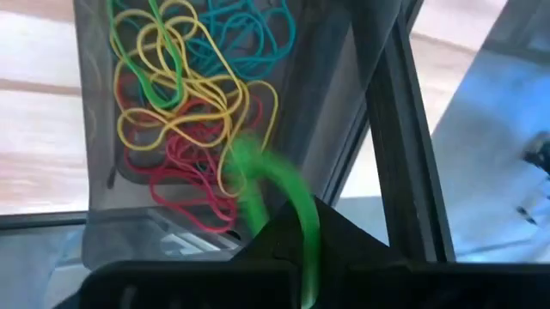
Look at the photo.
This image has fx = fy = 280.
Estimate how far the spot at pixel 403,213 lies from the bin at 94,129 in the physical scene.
~8.0 in
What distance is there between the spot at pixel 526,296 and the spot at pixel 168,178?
~9.1 in
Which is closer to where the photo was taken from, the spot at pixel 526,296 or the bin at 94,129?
the spot at pixel 526,296
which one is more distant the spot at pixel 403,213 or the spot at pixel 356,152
the spot at pixel 356,152
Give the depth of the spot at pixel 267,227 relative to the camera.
~3.0 in
